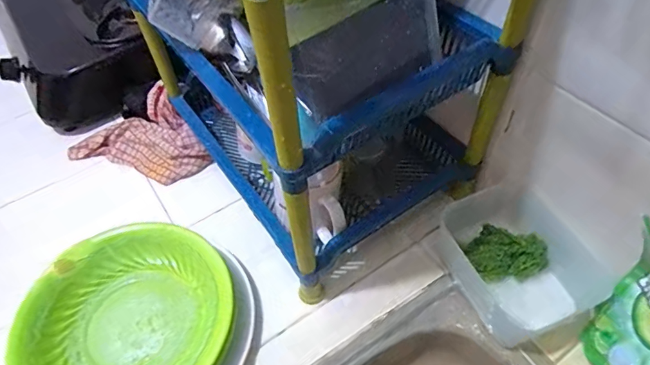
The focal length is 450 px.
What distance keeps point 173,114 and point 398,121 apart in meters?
0.414

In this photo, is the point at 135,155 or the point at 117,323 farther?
the point at 135,155

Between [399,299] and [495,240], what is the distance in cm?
13.6

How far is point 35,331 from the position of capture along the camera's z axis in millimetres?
472

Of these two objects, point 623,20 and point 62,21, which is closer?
point 623,20

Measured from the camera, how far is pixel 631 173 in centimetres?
41.2

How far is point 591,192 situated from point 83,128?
74.0cm

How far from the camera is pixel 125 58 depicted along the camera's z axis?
72.5cm

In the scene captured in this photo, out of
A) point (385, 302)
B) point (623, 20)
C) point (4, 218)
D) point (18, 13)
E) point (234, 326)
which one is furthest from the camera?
point (18, 13)

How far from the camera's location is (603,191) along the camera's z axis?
0.445m

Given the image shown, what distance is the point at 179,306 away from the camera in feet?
1.639

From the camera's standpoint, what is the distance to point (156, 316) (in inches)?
19.62

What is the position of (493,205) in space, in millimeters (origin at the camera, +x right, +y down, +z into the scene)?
(221, 30, 584)

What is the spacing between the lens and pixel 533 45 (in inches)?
16.86

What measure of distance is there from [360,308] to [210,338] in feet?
0.572

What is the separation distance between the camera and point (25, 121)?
29.53 inches

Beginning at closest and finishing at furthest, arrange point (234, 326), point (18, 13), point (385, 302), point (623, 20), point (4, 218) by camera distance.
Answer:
point (623, 20) → point (234, 326) → point (385, 302) → point (4, 218) → point (18, 13)

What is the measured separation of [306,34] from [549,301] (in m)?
0.412

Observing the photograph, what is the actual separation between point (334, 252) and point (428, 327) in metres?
0.143

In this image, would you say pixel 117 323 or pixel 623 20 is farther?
pixel 117 323

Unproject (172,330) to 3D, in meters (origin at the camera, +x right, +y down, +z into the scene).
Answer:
(-0.166, 0.162, 0.486)

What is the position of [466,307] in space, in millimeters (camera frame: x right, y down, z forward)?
(167, 148, 525)

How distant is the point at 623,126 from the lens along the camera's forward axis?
1.302 ft
